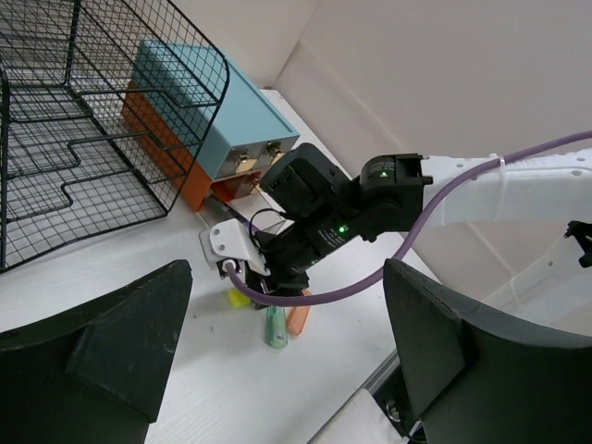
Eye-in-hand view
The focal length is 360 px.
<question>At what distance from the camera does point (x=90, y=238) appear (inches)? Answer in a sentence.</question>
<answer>The camera sees point (x=90, y=238) at a depth of 18.0in.</answer>
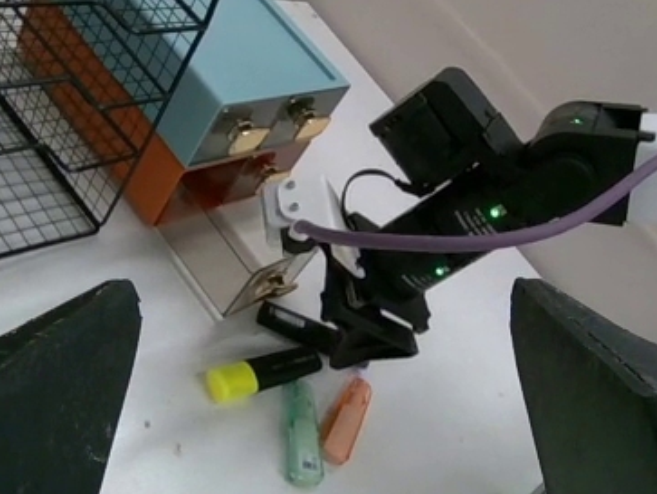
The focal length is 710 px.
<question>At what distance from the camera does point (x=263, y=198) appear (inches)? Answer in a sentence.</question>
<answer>The camera sees point (x=263, y=198) at a depth of 18.5in.</answer>
